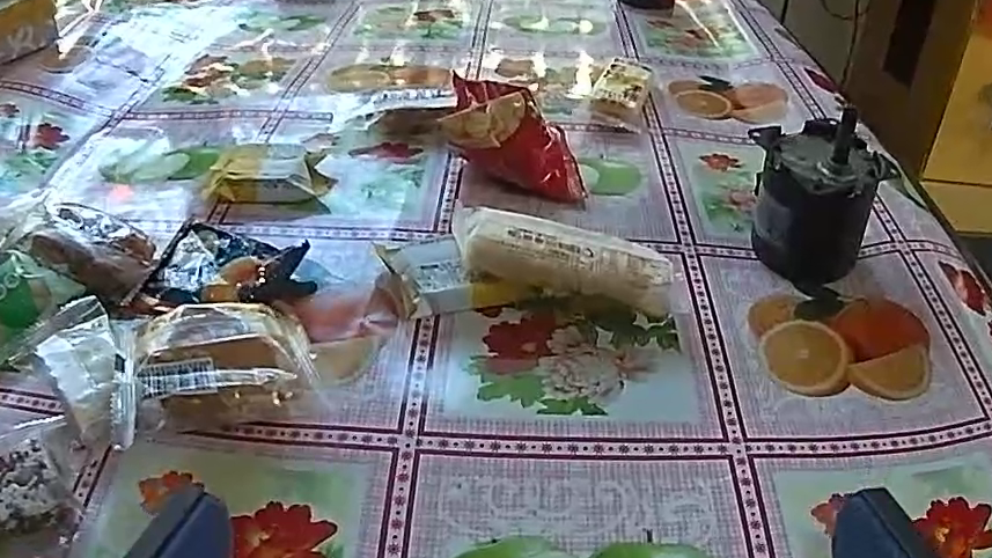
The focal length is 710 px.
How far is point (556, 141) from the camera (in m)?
0.371
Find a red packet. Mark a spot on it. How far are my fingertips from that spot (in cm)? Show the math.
Where the fingertips would meet: pixel (534, 490), depth ≈ 12.9 cm
Red packet: pixel (494, 124), depth ≈ 35.5 cm
Forward = object depth − fingertip depth = 35.5 − 12.9 = 22.6 cm
Right of the fingertips ≈ -1.8 cm
Down from the fingertips ≈ -12.3 cm
Distance = √(forward² + right² + down²) = √(22.6² + (-1.8)² + (-12.3)²) = 25.8 cm
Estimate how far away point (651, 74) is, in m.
0.469
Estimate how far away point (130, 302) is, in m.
0.276
